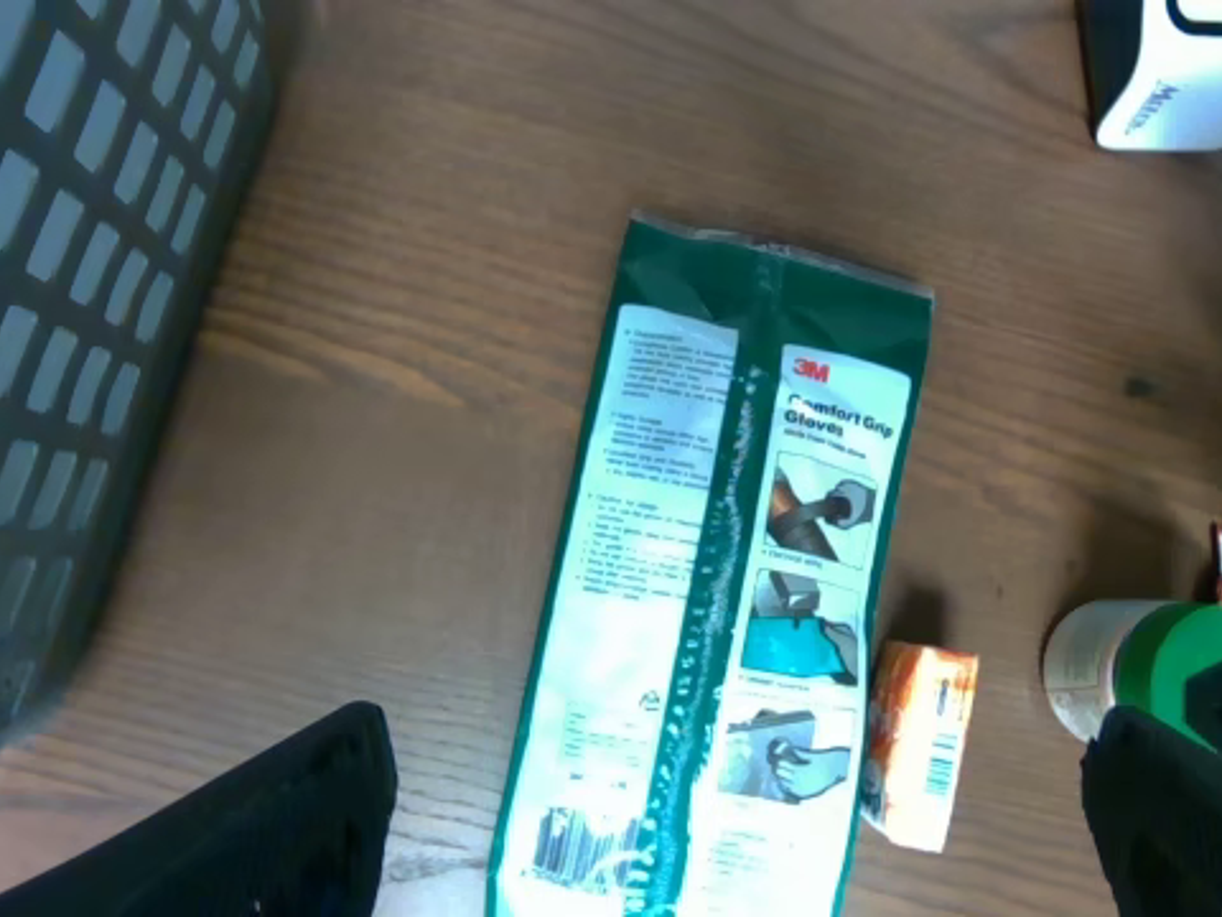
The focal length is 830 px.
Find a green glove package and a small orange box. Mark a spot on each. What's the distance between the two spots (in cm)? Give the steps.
Green glove package: at (681, 798), depth ≈ 31.1 cm
Small orange box: at (922, 696), depth ≈ 32.1 cm
Gap in the image plane ≈ 10.0 cm
Depth gap = 32.1 − 31.1 = 1.0 cm
Straight-line distance = √(gap in the image plane² + depth gap²) = √(10.0² + 1.0²) = 10.0 cm
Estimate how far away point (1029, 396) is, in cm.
40.2
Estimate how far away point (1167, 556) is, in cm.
39.9
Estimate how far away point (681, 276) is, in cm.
34.6
